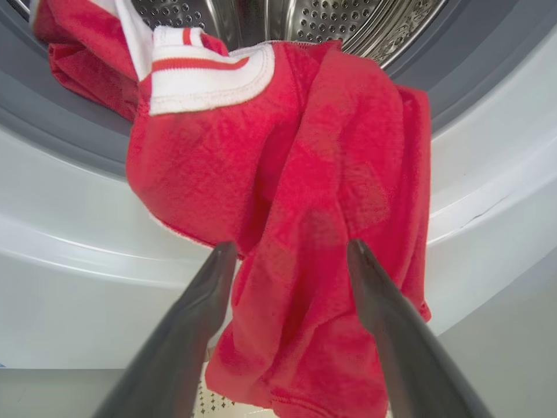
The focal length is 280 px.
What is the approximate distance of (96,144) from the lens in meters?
0.161

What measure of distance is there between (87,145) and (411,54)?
204mm

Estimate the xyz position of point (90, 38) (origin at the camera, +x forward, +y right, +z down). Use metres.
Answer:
(0.135, -0.088, -0.080)

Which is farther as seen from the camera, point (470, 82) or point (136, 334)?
point (136, 334)

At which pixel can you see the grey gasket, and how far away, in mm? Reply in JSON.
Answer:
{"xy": [36, 122], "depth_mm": 148}

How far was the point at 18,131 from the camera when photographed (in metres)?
0.148

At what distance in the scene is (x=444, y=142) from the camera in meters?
0.166

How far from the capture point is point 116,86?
6.47 inches

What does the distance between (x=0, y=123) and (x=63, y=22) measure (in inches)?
2.39

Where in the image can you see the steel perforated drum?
(325, 18)

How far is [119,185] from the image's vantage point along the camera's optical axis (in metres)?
0.166

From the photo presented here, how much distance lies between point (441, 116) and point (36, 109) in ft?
0.700

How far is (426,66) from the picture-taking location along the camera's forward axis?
0.163 m

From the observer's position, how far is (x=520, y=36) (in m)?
0.127

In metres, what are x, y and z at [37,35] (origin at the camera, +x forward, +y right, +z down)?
(0.166, -0.140, -0.101)

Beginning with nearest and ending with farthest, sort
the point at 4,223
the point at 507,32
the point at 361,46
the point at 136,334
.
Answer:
1. the point at 507,32
2. the point at 4,223
3. the point at 136,334
4. the point at 361,46

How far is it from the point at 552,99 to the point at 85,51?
0.850ft

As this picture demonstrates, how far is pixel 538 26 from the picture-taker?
124mm

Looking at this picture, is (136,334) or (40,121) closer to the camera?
(40,121)
